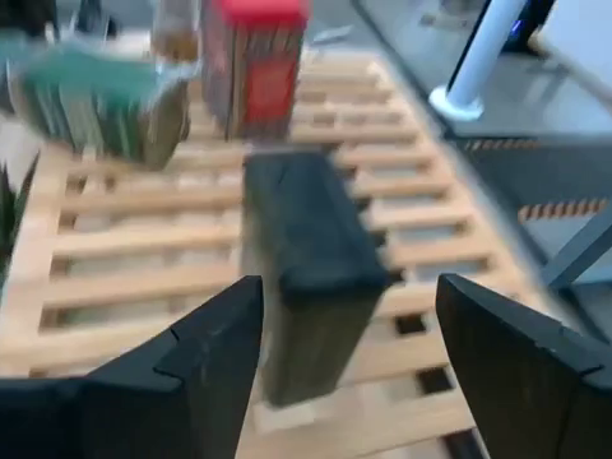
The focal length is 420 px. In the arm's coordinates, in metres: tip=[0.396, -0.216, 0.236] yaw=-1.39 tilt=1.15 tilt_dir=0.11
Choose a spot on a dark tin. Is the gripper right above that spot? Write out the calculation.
Dark tin: pixel (313, 267)
Going straight down, the gripper lands at: (344, 314)
Error right in the picture ~ -0.011 m
Error up in the picture ~ 0.008 m
Picture right, in the arm's axes = (cos(yaw), sin(yaw)) = (cos(-1.39), sin(-1.39)) = (0.180, -0.984)
Picture up, in the arm's axes = (-sin(yaw), cos(yaw)) = (0.984, 0.180)
Move = error right * picture right + error up * picture up = -0.011 * (0.180, -0.984) + 0.008 * (0.984, 0.180) = (0.006, 0.012) m
Goal = tip + move = (0.396, -0.216) + (0.006, 0.012) = (0.402, -0.204) m
Distance to move = sqrt(0.006**2 + 0.012**2) = 0.013 m
Lined up (within 0.02 m)? 0.013 < 0.02, so yes
